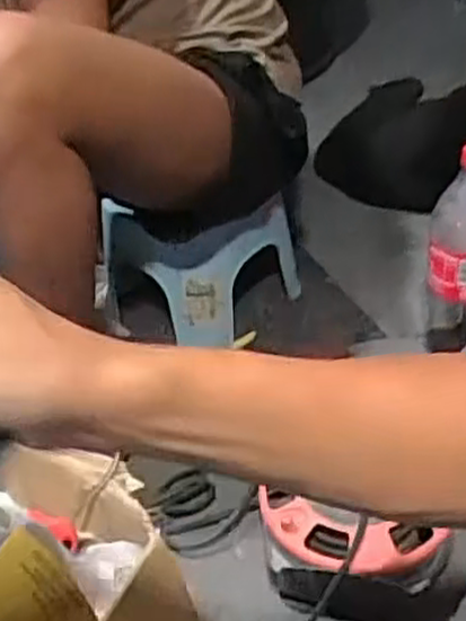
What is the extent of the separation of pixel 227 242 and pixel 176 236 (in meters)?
0.101

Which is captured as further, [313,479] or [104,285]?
[104,285]

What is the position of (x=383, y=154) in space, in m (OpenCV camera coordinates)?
(0.241, -0.250, 1.407)

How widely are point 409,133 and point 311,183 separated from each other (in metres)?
0.174

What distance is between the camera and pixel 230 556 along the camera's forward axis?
91.8 centimetres

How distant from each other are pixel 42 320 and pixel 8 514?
32.6 centimetres

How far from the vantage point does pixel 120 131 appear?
3.176 feet

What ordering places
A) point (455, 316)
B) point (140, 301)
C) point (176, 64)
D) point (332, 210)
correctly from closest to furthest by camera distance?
point (176, 64), point (455, 316), point (140, 301), point (332, 210)

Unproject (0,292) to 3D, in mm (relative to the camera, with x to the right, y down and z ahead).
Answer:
(-92, -7, 338)

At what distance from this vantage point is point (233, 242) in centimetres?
113.4

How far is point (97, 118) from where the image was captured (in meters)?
0.935

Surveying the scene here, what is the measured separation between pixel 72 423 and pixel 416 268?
3.013ft

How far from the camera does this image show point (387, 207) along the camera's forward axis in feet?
4.951

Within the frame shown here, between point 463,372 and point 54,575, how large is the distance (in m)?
0.374

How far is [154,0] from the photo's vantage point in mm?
958

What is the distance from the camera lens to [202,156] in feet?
3.490

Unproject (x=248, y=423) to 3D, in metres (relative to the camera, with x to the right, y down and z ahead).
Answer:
(0.007, 0.050, 0.377)

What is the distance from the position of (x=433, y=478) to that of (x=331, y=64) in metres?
1.465

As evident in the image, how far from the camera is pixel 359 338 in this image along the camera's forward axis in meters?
1.239

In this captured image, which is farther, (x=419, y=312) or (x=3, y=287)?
(x=419, y=312)

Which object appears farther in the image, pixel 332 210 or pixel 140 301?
pixel 332 210

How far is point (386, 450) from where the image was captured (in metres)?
0.399

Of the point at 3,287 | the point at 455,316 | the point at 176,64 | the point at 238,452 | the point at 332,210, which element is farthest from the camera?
the point at 332,210
